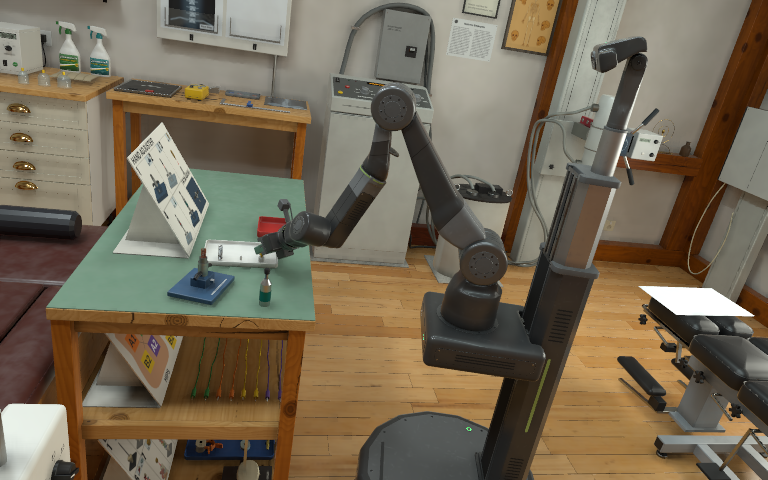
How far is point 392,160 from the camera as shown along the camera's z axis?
3.261 metres

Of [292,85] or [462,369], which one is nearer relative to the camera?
[462,369]

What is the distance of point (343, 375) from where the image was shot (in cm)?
240.9

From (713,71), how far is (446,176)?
3.518 meters

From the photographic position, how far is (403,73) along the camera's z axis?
11.205ft

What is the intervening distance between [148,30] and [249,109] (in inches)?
33.53

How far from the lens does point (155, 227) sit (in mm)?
1509

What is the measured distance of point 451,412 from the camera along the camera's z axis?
7.524 feet

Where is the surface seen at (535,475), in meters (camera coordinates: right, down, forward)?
(0.566, 0.880, 2.037)

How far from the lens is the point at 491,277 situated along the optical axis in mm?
1337

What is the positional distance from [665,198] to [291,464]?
3.567 metres

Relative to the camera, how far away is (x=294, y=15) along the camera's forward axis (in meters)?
3.266

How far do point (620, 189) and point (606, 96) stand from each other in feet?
3.879

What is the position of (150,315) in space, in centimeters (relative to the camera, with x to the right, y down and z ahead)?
(-52.1, 16.8, 121.5)

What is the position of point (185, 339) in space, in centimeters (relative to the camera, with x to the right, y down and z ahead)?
(-62.4, 31.3, 171.4)

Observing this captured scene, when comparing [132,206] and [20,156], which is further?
[20,156]

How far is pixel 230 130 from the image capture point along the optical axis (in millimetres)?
3476

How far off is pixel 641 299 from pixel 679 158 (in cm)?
110.4

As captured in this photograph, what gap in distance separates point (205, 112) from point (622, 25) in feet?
8.951

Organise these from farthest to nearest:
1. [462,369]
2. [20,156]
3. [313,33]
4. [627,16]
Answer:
1. [627,16]
2. [313,33]
3. [20,156]
4. [462,369]

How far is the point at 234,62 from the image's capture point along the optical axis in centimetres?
331.8

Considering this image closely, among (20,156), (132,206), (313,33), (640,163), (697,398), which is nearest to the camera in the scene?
(132,206)

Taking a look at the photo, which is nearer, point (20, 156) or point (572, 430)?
point (572, 430)
